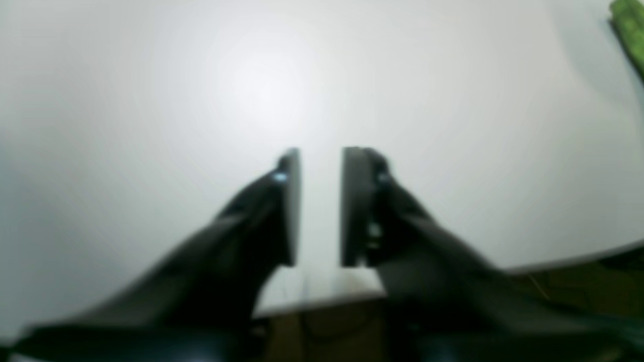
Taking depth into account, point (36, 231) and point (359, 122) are 255 mm apart.
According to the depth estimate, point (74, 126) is 220 mm from the camera.
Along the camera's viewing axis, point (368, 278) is 194 mm out.
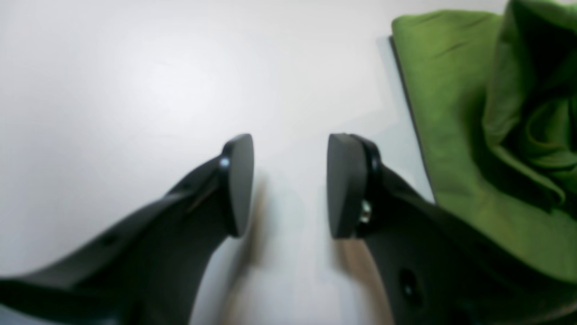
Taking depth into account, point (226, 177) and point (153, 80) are 97 mm apart.
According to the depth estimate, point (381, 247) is 85 mm from the camera.
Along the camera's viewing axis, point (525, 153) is 143 mm out.
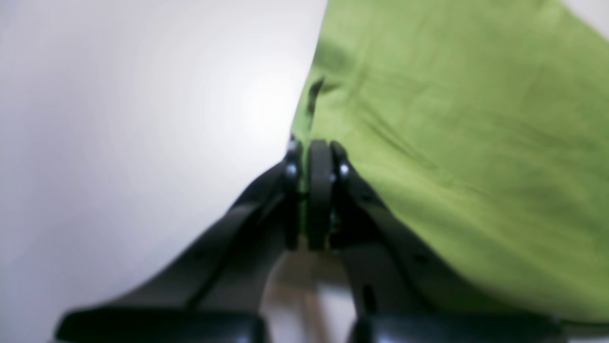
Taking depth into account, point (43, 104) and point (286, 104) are 141 mm apart.
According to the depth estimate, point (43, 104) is 147 mm from the camera.
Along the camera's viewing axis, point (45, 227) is 132 mm out.
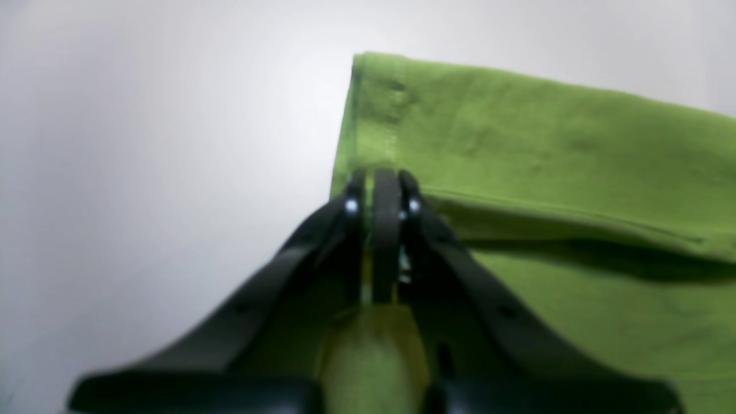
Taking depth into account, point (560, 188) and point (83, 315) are 230 mm apart.
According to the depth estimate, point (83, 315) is 145 mm from the camera.
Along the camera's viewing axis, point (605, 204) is 143 mm out.
